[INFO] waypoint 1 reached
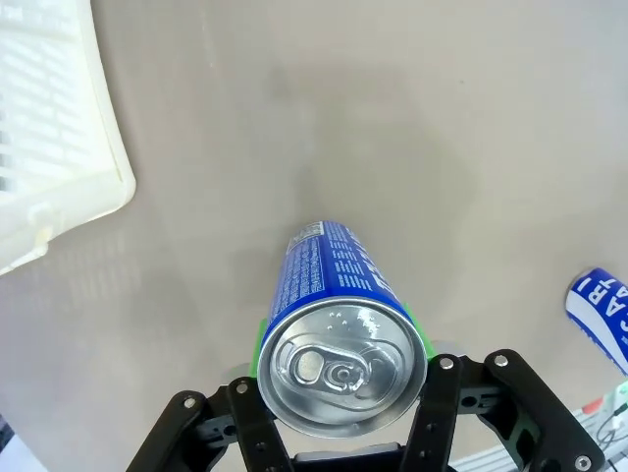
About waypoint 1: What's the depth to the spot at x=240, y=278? around 23.6 cm
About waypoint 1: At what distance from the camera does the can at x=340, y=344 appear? around 10.0 cm
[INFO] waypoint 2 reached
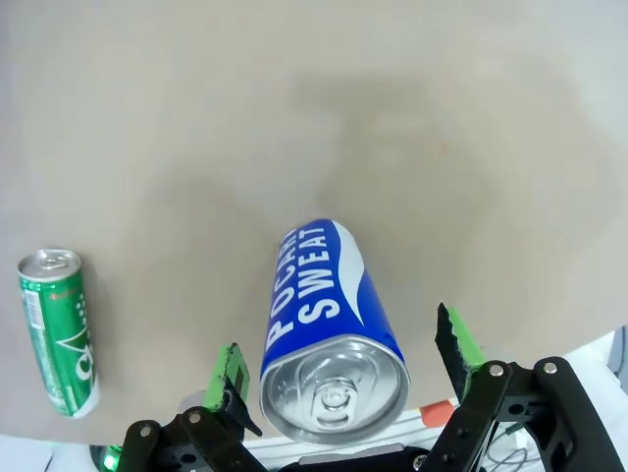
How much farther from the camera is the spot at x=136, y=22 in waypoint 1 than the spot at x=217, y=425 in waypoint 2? 9.0 cm
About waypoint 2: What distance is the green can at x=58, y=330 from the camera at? around 19.8 cm
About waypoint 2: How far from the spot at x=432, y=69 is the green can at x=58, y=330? around 30.6 cm
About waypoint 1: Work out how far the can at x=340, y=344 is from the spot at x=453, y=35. around 19.6 cm
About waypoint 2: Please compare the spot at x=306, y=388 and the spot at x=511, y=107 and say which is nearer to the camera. the spot at x=306, y=388
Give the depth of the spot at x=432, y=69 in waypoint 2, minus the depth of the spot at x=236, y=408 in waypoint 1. 10.1 cm
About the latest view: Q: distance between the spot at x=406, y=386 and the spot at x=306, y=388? around 3.4 cm
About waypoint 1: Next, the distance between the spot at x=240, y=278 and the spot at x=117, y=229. around 9.5 cm
